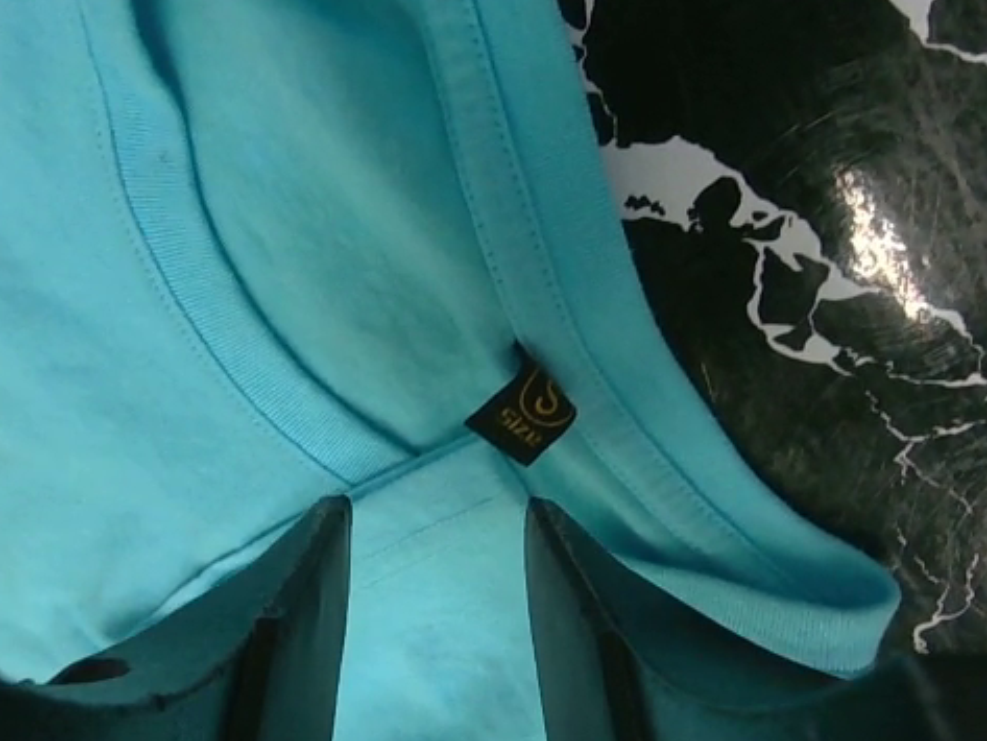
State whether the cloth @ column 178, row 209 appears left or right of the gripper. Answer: left
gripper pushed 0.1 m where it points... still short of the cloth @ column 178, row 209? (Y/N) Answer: N.
